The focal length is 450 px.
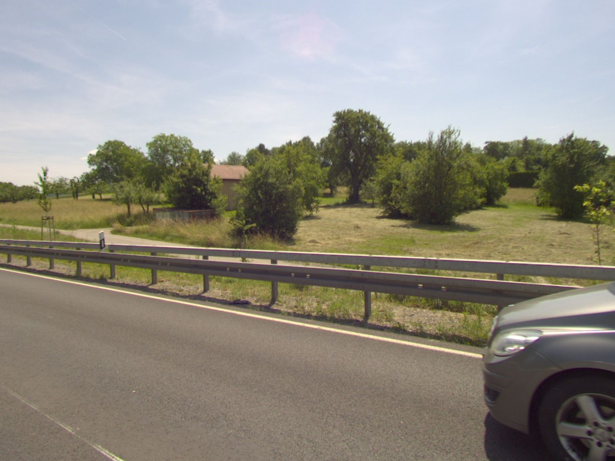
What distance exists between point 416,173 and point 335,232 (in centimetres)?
964

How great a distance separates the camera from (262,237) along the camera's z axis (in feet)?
91.9

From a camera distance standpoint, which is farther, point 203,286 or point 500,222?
point 500,222

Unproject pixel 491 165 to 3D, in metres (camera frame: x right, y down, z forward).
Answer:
(26.26, -9.11, 66.64)

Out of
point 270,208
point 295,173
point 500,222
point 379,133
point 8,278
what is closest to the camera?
point 8,278

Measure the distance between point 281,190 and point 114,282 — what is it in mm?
16953

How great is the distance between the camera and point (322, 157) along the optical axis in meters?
76.5

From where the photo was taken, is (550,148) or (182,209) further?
(550,148)

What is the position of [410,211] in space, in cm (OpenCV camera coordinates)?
(878, -158, 3937)

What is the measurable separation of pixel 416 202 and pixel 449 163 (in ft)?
13.0

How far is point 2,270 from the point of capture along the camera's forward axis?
584 inches

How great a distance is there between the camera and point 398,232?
33.9m

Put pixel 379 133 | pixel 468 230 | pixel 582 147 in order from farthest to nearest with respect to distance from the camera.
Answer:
pixel 379 133
pixel 582 147
pixel 468 230

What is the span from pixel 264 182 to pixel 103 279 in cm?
1651

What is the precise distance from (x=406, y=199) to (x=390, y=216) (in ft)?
24.8

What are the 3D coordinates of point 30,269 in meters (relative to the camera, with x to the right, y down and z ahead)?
(-9.87, 1.36, 15.48)

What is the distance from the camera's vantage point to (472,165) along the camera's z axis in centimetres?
3661

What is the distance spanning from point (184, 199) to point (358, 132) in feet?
128

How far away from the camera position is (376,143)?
6821 cm

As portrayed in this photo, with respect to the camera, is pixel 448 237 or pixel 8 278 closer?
pixel 8 278

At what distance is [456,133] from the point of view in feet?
127

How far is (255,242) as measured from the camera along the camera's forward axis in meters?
25.6

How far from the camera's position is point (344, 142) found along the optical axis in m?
72.4
